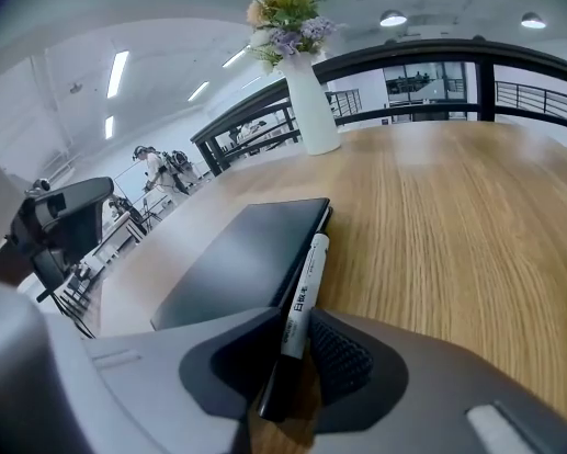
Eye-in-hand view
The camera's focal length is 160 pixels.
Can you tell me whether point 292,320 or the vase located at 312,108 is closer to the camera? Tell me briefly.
The nearer one is point 292,320.
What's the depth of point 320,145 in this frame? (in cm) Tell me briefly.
Estimated at 37.5 centimeters.
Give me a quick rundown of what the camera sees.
The gripper's jaws are around a marker that lies beside a flat, dark rectangular object on a wood-grain tabletop. A vase of flowers stands further back, near a dark railing. Behind that is a bright indoor space with ceiling lights and some equipment on the left.
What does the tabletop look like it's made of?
Wood or wood-look laminate
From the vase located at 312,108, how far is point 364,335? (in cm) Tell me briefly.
About 41.9 centimeters apart.
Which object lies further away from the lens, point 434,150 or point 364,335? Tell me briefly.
My answer is point 434,150.
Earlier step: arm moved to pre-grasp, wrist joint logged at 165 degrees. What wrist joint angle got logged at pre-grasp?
165 degrees
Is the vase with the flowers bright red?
No, it's white.
